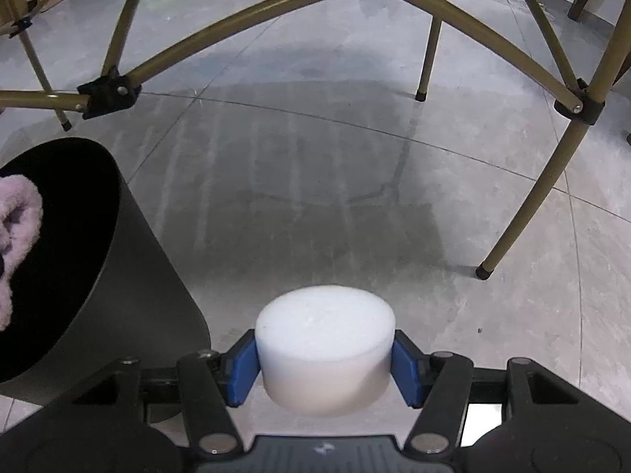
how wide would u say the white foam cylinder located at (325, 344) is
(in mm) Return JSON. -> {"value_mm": 45}
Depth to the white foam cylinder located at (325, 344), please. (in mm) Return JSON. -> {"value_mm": 112}
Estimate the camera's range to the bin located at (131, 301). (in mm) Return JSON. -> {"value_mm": 216}
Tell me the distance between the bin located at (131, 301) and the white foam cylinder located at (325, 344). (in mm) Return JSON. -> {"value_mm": 168}
